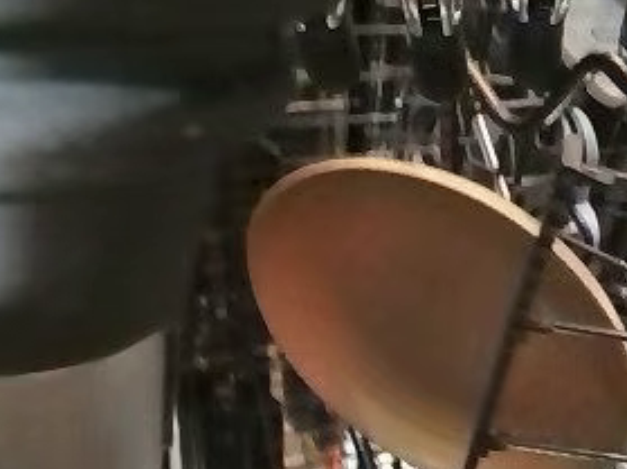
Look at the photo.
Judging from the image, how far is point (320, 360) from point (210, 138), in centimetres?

It comes to 36.9 cm.

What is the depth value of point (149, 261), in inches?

About 3.4 in from the camera.

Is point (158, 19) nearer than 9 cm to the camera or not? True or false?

true

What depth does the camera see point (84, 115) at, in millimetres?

The depth is 69 mm.

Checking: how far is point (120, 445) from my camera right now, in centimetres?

11.1 cm or so.

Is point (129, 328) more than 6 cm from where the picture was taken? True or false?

true

